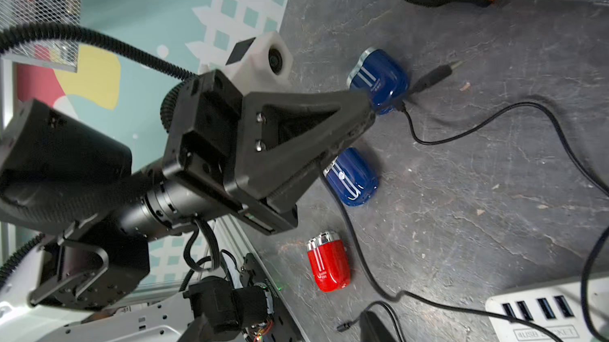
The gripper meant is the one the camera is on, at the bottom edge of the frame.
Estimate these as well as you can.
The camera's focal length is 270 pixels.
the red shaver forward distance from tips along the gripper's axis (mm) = 212
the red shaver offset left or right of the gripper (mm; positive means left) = -58
